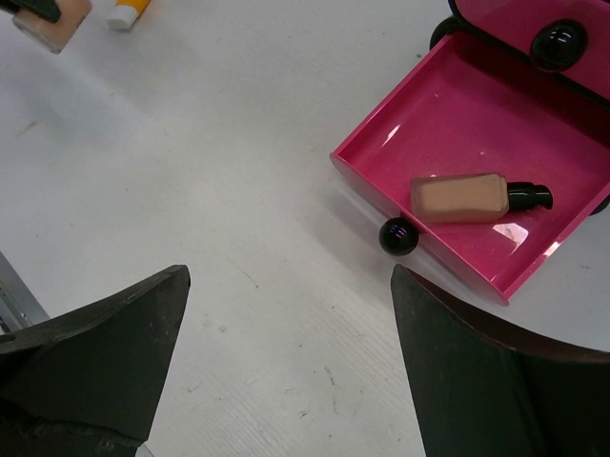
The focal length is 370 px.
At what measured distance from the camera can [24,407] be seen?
0.064 m

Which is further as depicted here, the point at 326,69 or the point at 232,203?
the point at 326,69

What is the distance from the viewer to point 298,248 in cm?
35.6

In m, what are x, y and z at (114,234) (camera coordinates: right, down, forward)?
(-0.195, 0.001, 0.379)

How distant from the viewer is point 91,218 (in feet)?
1.278

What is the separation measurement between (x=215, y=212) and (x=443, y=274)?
22.7 centimetres

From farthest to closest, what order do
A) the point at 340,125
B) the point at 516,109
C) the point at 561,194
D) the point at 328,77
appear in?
the point at 328,77 → the point at 340,125 → the point at 516,109 → the point at 561,194

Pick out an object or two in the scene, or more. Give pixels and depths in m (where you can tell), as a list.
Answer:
- orange tube (129, 11)
- pink drawer (362, 162): 0.330 m

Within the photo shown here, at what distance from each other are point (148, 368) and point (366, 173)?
257 millimetres

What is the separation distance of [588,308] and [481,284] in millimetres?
119

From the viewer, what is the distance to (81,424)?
0.080 meters

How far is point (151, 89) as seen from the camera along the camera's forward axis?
0.456 metres

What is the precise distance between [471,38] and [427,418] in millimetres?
315

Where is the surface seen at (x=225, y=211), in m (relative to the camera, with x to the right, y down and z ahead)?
(-0.081, -0.023, 0.379)

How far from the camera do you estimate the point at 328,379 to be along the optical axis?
30.8 centimetres

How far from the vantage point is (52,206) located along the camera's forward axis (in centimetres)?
40.0

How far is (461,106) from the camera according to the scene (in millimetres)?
323

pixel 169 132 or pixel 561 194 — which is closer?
pixel 561 194
